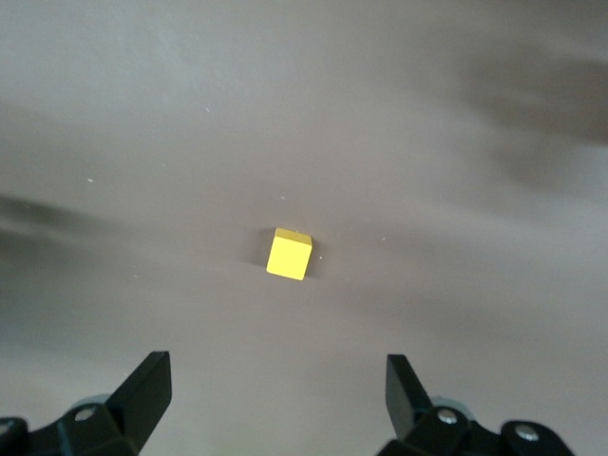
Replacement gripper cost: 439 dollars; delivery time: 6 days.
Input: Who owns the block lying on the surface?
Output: The photo can't show who owns the block.
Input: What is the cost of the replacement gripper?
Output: 439 dollars
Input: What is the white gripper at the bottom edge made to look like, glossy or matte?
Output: The gripper is black, not white.
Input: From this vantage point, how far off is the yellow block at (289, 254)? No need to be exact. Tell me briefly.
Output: Looks like 47 cm.
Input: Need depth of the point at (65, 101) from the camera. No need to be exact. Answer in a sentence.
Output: The camera is 48 cm from the point at (65, 101).
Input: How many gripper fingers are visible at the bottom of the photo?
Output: Two gripper fingers are visible.
